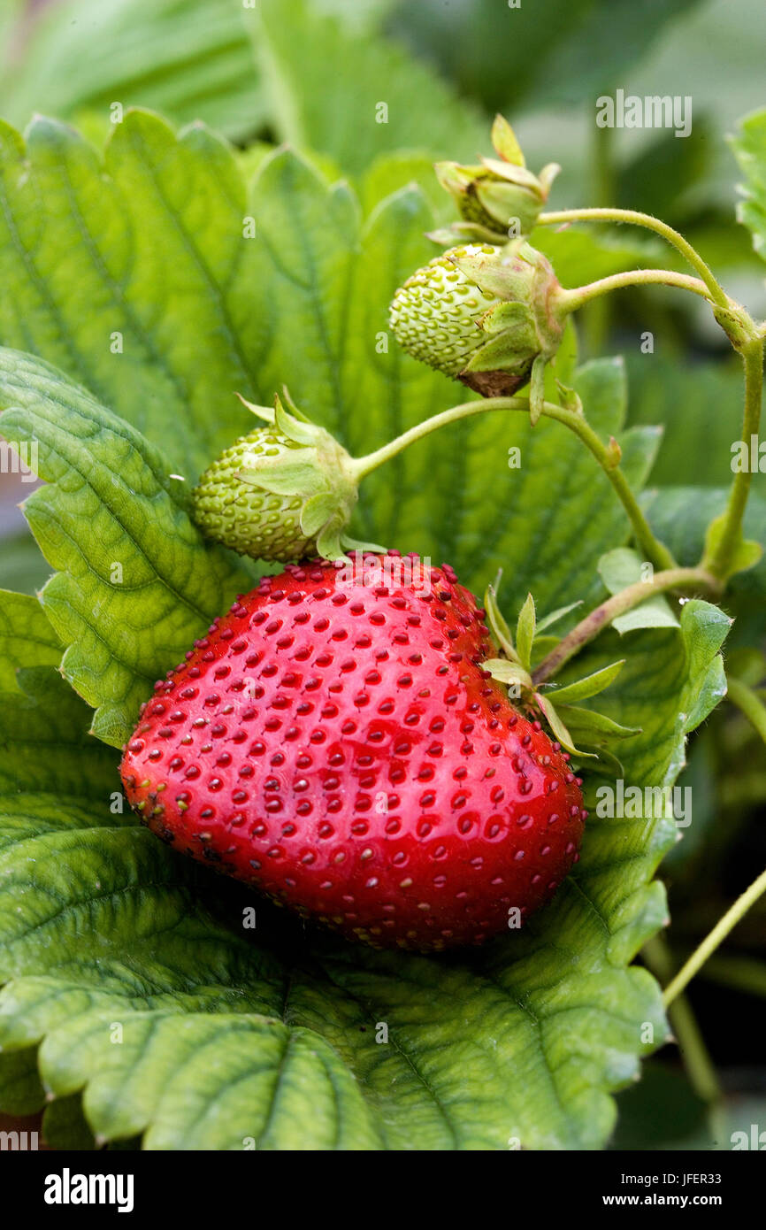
The physical width of the ripe red strawberry at (358, 759) comes out to 0.033 meters.
The depth of the unripe green strawberry at (279, 491) is 0.165 meters.
The real-world width of the unripe green strawberry at (279, 491) is close to 0.014 meters.
